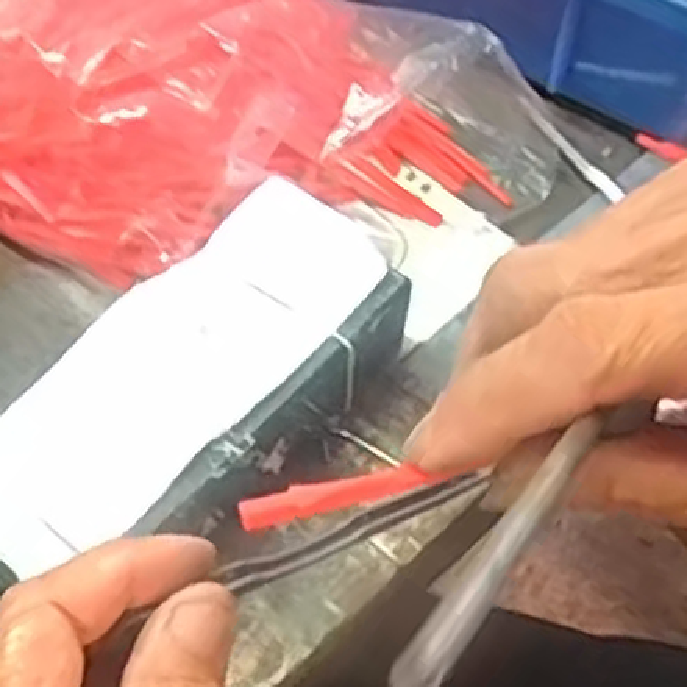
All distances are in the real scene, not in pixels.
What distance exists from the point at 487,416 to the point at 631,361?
27mm

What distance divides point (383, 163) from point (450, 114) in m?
0.038

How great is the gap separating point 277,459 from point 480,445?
6.13 inches

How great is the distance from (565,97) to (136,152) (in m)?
0.181

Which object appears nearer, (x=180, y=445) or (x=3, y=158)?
(x=180, y=445)

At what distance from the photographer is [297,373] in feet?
1.083

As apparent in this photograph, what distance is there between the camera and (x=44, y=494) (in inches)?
11.78

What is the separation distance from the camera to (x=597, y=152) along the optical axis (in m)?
0.456

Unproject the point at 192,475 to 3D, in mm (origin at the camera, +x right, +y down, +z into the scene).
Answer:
(-43, 37, 309)

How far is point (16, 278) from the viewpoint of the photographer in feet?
1.318

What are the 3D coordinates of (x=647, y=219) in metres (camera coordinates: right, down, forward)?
(0.055, -0.022, 0.202)

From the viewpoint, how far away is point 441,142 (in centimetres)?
44.7

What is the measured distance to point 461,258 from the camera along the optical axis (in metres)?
0.423

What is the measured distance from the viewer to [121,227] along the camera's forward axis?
0.393 metres

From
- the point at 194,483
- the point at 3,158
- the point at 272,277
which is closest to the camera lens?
the point at 194,483

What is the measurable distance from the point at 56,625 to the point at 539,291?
105 millimetres

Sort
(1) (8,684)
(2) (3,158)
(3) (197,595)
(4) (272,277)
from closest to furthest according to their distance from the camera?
1. (1) (8,684)
2. (3) (197,595)
3. (4) (272,277)
4. (2) (3,158)

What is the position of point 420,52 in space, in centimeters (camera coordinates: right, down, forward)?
(2.8, -10.5, 40.0)

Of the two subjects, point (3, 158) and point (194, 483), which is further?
point (3, 158)

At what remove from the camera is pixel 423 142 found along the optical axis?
44.7cm

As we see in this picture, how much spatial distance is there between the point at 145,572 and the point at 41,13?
0.267m

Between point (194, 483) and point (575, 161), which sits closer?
point (194, 483)

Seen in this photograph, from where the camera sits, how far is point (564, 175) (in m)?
0.444
